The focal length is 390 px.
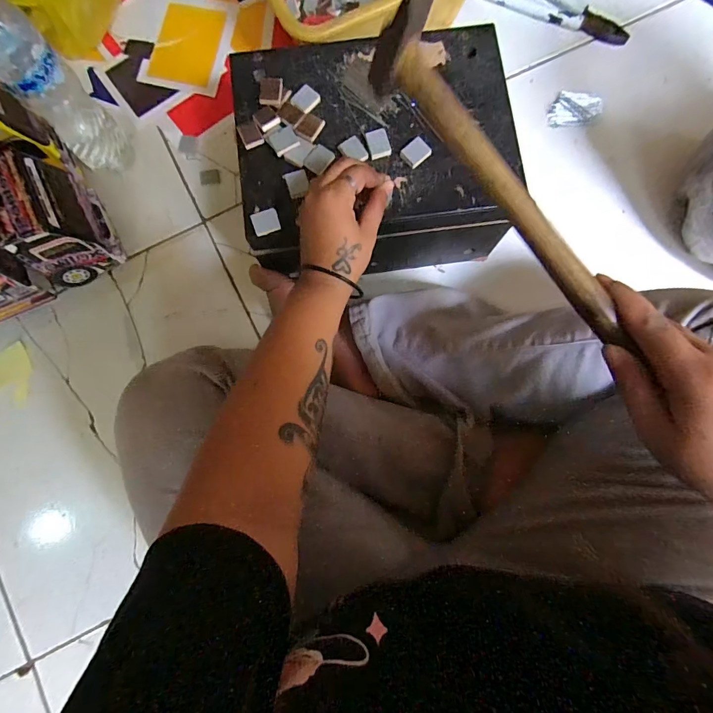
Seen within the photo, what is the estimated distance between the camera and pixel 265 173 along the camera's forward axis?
386 mm

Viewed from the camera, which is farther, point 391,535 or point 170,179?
point 170,179

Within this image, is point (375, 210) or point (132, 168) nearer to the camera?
point (375, 210)

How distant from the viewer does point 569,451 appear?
1.195ft

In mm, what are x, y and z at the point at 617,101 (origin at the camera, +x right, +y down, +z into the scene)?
(364, -355, 545)

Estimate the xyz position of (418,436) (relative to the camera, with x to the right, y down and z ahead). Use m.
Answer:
(0.065, 0.085, 0.411)

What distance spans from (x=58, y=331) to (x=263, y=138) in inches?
14.44

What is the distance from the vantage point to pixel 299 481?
0.262 m

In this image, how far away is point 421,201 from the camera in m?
0.380

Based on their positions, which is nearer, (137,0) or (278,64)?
(278,64)

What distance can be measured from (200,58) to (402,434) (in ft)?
1.934

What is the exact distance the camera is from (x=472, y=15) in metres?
0.567

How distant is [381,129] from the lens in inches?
15.20

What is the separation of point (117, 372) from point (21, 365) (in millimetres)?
126

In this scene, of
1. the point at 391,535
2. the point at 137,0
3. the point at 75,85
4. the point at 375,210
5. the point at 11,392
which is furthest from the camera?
the point at 137,0

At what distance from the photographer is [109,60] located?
0.554 m

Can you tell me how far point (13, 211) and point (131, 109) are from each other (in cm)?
25.4

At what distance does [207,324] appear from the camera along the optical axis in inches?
19.98

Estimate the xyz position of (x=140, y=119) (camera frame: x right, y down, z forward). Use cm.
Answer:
(-29.9, -32.8, 54.0)

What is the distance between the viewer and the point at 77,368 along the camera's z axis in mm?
503

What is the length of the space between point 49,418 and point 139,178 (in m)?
0.335

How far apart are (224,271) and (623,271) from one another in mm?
542

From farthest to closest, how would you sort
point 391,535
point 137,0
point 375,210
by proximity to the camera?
point 137,0, point 391,535, point 375,210
